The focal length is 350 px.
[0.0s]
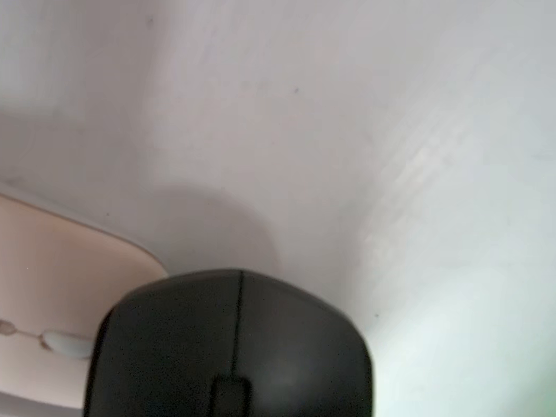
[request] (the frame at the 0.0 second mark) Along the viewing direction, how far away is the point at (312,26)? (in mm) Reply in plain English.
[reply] Close to 85 millimetres.
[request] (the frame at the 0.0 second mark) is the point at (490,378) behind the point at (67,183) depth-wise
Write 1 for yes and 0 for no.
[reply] 1
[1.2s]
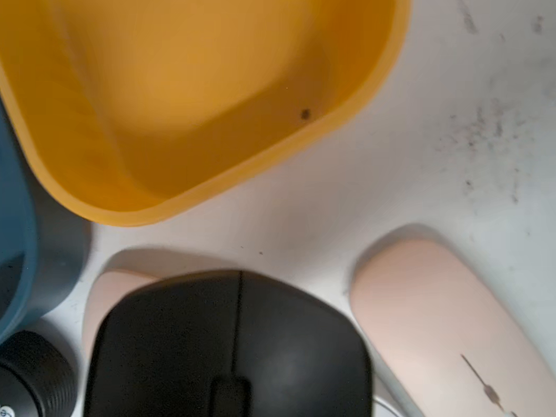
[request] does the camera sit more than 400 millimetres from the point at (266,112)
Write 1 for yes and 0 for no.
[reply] 0
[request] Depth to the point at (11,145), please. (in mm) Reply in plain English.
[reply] Somewhere near 134 millimetres.
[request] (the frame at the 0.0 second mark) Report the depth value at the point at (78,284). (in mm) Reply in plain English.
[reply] Roughly 78 millimetres.
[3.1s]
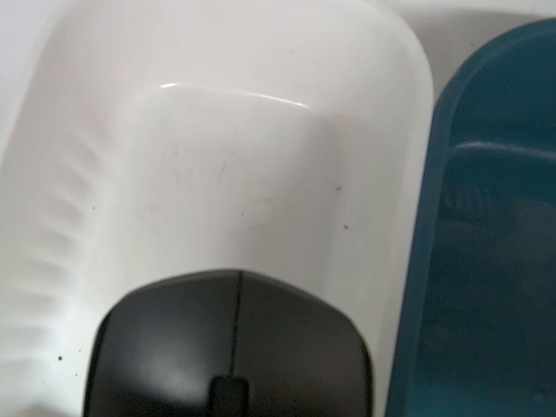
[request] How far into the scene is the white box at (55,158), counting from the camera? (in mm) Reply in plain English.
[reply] Close to 151 millimetres.
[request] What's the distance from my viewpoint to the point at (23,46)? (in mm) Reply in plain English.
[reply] It's about 222 millimetres away.
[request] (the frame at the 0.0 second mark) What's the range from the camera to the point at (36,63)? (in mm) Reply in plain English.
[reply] About 83 millimetres.
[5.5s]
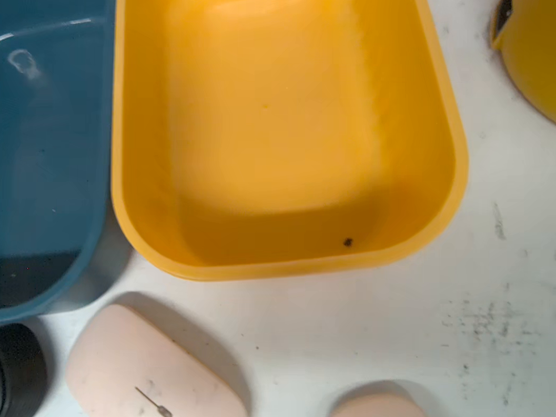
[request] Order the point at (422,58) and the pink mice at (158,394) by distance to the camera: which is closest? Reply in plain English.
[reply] Closer: the pink mice at (158,394)
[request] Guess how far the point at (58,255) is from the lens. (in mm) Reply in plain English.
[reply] Maybe 211 millimetres.
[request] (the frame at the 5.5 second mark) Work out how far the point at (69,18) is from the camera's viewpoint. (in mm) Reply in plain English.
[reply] Estimated at 272 millimetres.
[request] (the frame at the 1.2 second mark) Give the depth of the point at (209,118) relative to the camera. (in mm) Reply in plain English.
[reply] The point at (209,118) sits about 204 millimetres away.
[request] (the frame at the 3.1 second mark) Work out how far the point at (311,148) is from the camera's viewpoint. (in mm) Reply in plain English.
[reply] 202 millimetres.
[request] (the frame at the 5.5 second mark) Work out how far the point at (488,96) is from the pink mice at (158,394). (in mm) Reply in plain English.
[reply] That's roughly 266 millimetres.
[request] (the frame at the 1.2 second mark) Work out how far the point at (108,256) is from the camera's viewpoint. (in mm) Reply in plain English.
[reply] 196 millimetres or so.
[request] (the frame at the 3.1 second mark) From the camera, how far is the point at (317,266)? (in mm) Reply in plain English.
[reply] Its depth is about 185 millimetres.
